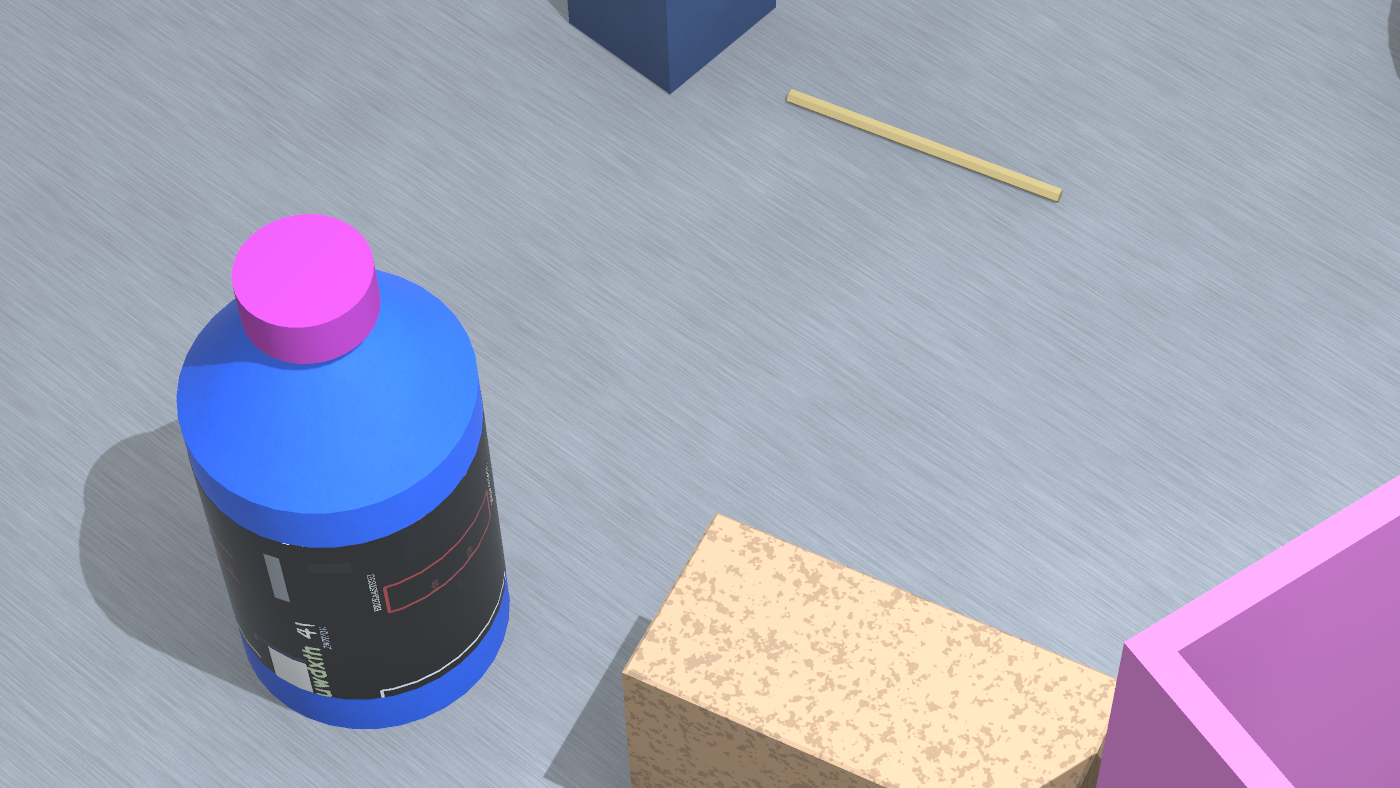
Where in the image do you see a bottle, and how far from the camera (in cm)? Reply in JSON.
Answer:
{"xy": [346, 480], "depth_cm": 64.4}

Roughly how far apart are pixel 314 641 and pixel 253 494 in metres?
0.06

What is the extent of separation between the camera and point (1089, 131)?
2.718ft

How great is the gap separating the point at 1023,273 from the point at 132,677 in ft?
0.84

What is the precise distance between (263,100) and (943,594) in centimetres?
24.6

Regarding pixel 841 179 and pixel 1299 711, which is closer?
pixel 1299 711

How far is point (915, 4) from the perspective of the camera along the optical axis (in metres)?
0.86

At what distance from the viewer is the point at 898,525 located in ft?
2.48

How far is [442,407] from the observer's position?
654 millimetres

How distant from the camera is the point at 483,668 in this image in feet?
2.40

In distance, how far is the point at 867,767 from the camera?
0.64 m

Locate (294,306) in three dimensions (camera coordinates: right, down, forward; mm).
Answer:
(-85, -18, 625)

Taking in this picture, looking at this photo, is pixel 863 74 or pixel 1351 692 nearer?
pixel 1351 692

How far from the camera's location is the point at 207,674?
73.6cm

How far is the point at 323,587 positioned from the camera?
0.67 meters

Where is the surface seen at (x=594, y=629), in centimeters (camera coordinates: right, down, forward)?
(-2.6, 5.8, 74.1)

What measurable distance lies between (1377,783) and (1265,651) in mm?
120

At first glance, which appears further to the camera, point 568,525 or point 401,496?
point 568,525
